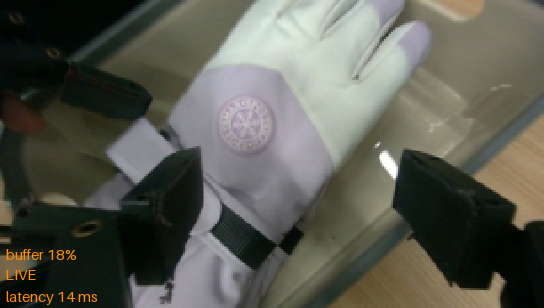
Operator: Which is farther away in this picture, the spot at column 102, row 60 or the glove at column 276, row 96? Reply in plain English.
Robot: The spot at column 102, row 60 is more distant.
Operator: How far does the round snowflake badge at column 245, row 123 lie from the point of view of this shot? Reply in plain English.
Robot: Its depth is about 14.2 centimetres.
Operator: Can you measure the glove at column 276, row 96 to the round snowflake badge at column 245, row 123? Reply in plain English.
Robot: Around 2.2 centimetres.
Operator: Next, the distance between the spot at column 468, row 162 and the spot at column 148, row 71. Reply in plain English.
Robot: Roughly 20.1 centimetres in a straight line.
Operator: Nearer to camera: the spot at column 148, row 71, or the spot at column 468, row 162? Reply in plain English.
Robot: The spot at column 468, row 162 is closest.
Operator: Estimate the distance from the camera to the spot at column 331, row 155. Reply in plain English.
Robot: The depth is 13.9 centimetres.
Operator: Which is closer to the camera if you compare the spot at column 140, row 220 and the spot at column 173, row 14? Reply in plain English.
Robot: It looks like the spot at column 140, row 220 is nearer.
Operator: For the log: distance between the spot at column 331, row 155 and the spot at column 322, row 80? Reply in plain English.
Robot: Roughly 4.1 centimetres in a straight line.
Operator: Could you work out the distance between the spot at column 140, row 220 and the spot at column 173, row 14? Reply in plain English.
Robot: Roughly 16.6 centimetres.
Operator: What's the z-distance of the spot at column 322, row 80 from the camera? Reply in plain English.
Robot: 14.7 centimetres from the camera.
